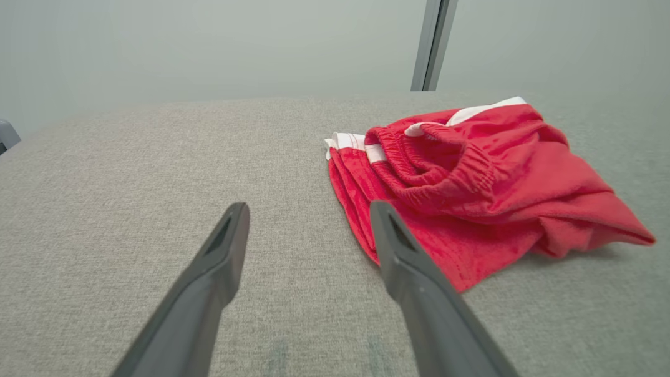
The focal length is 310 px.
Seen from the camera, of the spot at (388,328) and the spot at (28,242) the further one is the spot at (28,242).
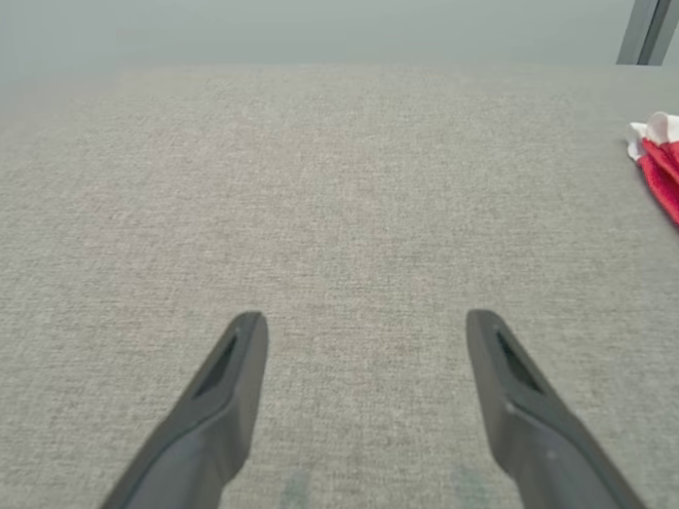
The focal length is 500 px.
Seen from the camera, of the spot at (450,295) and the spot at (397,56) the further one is the spot at (397,56).
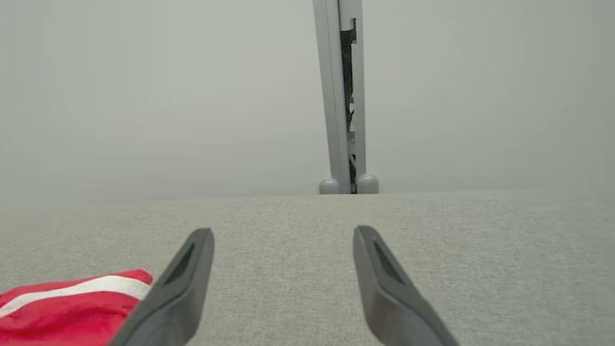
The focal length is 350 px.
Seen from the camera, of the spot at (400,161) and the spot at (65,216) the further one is the spot at (400,161).
